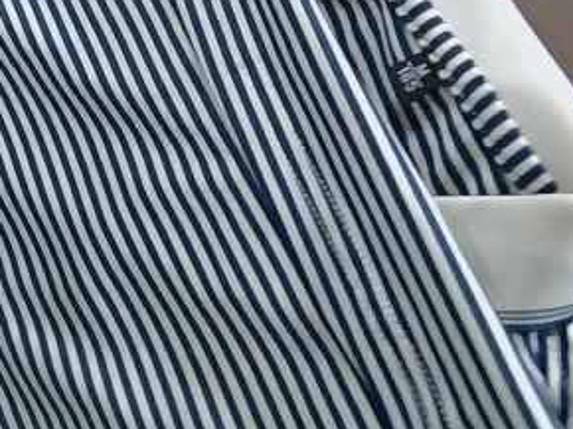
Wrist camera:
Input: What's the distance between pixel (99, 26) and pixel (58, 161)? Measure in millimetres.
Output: About 49mm
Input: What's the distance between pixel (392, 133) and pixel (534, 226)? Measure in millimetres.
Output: About 50mm
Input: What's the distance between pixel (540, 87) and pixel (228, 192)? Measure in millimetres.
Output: About 101mm
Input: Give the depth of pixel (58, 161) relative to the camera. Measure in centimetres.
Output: About 32.5cm
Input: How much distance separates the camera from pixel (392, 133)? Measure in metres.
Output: About 0.276m
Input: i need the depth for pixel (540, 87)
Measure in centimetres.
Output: About 27.4cm
